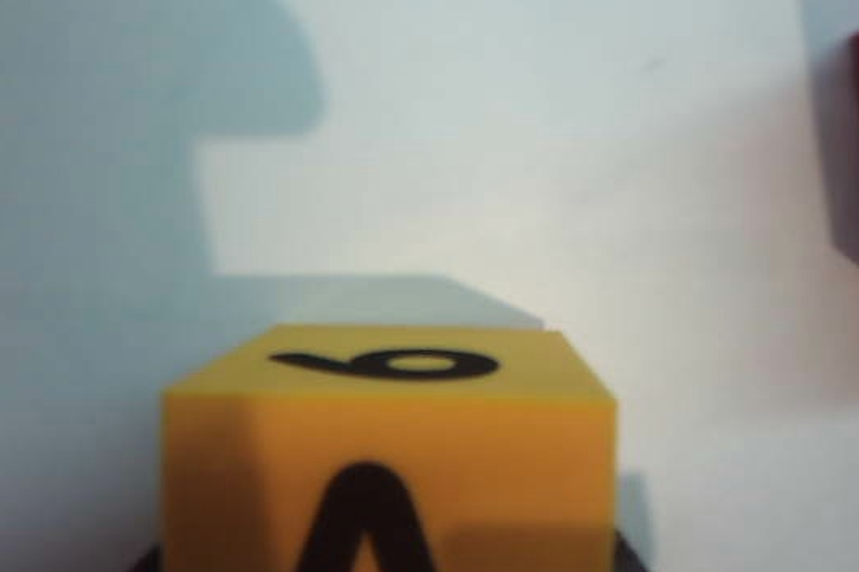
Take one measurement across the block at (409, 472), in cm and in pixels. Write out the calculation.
Real span ≈ 4.7 cm
Endpoints: (162, 472), (613, 472)
Span in the image = 613 - 162 = 451 px
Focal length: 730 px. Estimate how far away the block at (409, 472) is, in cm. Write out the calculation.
Depth = focal length · real span / span in the image = 730 · 4.7 / 451 = 7.6 cm
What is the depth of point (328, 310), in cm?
12.9
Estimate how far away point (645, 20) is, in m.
0.135
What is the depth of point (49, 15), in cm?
12.2
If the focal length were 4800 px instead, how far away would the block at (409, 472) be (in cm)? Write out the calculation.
Depth = focal length · real span / span in the image = 4800 · 4.7 / 451 = 50.0 cm
